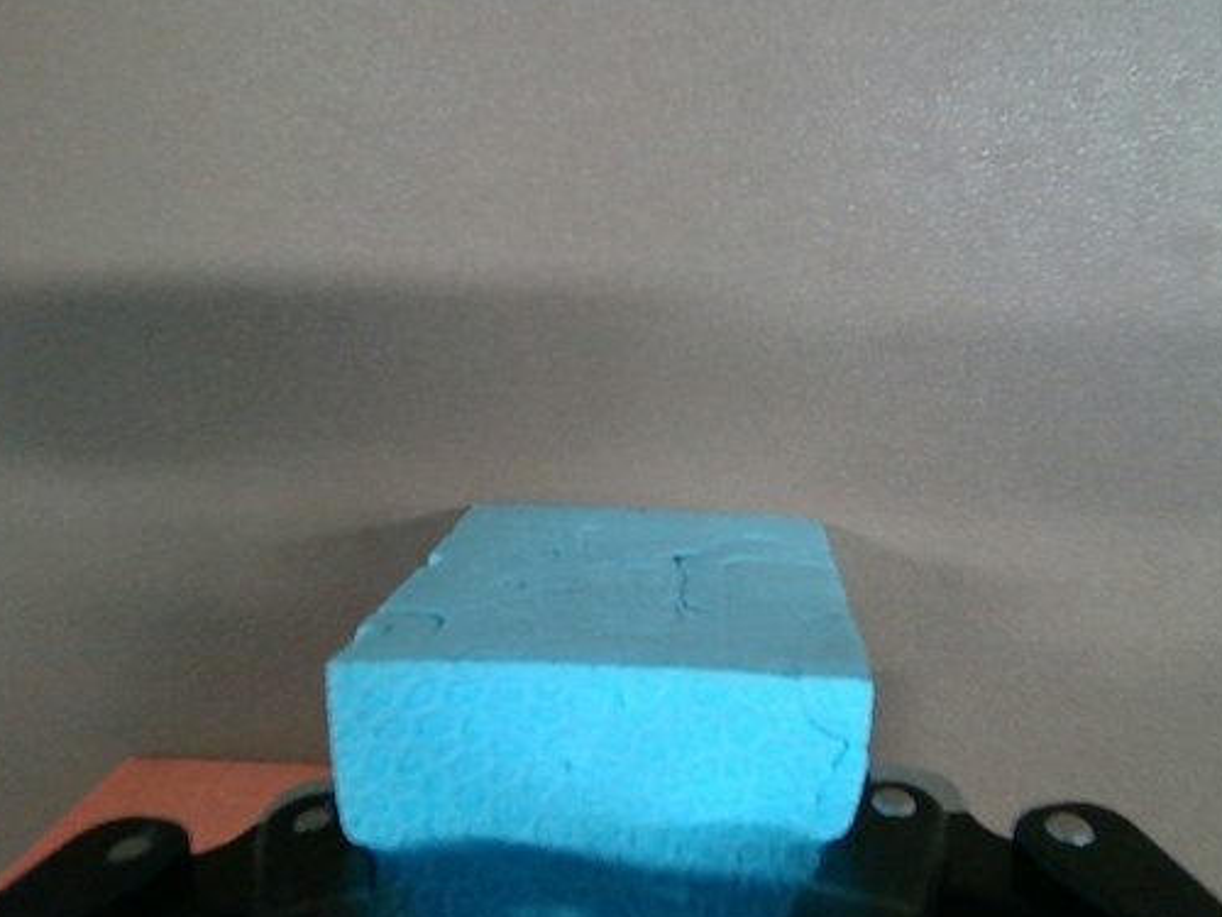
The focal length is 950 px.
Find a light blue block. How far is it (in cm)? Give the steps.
Position in the image: (621, 685)
Edges: (328, 673), (870, 702)
Span in pixels = sqrt((870 - 328)^2 + (702 - 673)^2) = 543 px
Physical span ≈ 5.8 cm
Distance from the camera = focal length * physical span / span in pixels = 950 * 5.8 / 543 = 10.1 cm
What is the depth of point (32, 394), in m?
0.160
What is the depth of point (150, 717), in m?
0.167
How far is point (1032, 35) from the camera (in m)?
0.149
